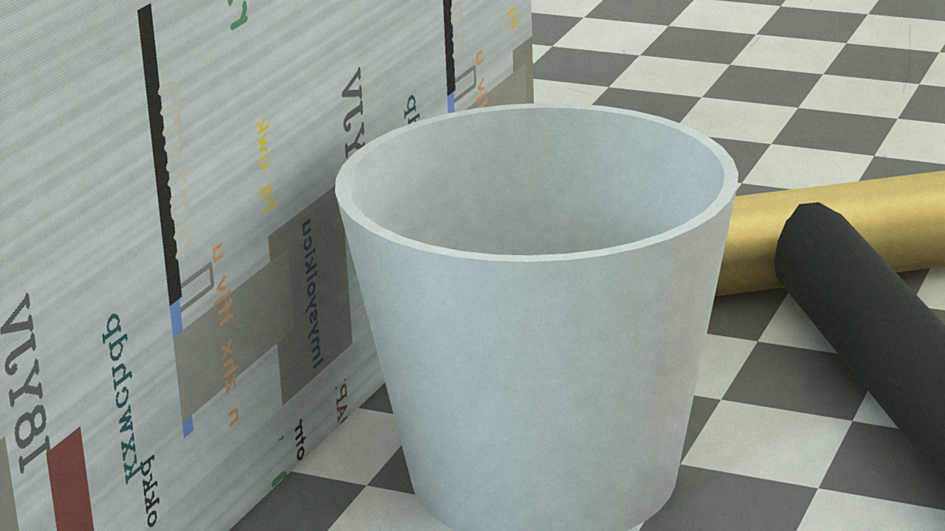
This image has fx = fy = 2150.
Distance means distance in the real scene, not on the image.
**Question:** Please give distance of point x=238, y=415 from point x=108, y=192. Roughly is fine. Say it as you would aloud.
**Answer:** eight centimetres

**Question:** Of the cup near x=545, y=338 and point x=891, y=160, is the latter farther from the camera? Write 1 for yes and 0 for no.
**Answer:** 1

**Question:** Estimate depth: point x=108, y=192. Roughly is fine. Say it as you would aloud.
**Answer:** forty-three centimetres

